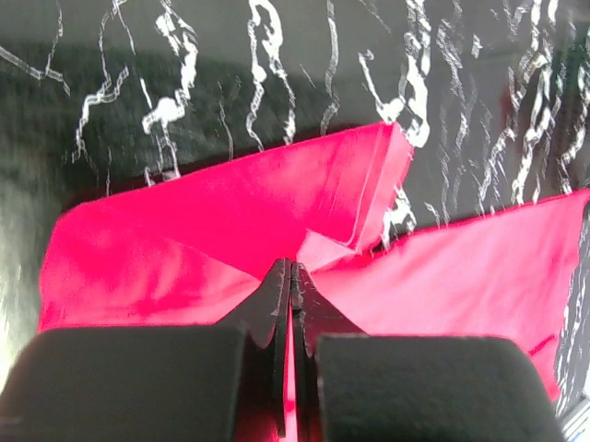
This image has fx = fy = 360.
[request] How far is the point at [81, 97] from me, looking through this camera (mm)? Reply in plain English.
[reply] Relative to the camera, the point at [81, 97] sits at a depth of 159 millimetres.
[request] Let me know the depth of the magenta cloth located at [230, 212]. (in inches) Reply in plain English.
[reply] The magenta cloth located at [230, 212] appears at a camera distance of 8.0 inches.
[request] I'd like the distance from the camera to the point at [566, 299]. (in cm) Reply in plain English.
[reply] The point at [566, 299] is at a depth of 54.8 centimetres.
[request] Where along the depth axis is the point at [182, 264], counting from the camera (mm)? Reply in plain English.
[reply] From where the picture was taken, the point at [182, 264] is about 194 millimetres away.
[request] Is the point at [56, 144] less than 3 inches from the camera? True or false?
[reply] false
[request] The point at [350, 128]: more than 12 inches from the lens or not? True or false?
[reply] false
